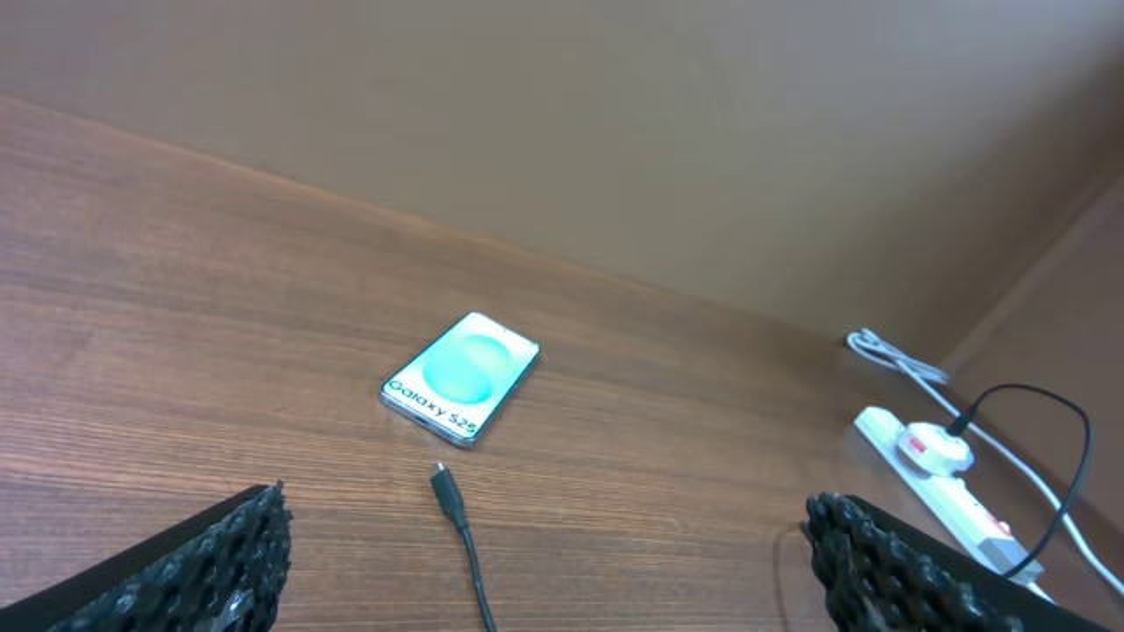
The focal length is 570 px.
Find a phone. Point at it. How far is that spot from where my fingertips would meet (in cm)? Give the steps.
Where the fingertips would meet: at (557, 519), depth ~ 9.5 cm
Phone: at (450, 388), depth ~ 38.5 cm
Ahead = object depth - fingertip depth = 38.5 - 9.5 = 29.0 cm
Right of the fingertips ~ -7.5 cm
Down from the fingertips ~ 1.4 cm
Straight-line distance = sqrt(ahead**2 + right**2 + down**2) = sqrt(29.0**2 + (-7.5)**2 + 1.4**2) = 30.0 cm
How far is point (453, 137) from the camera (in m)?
0.57
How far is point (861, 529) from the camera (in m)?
0.09
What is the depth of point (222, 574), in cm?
7.8
